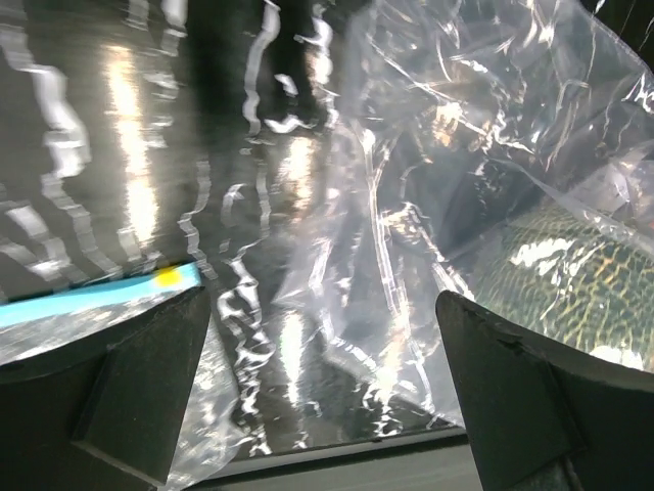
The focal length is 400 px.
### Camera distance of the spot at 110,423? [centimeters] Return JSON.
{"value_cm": 8.5}

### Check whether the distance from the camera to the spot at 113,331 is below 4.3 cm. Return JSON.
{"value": false}

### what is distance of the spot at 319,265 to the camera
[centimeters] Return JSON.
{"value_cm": 26.8}

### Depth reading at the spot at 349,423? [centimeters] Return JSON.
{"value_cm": 37.4}

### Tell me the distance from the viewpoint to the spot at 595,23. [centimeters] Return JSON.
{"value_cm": 22.1}

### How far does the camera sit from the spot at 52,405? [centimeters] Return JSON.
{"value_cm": 6.7}

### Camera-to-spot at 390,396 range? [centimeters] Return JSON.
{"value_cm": 36.5}

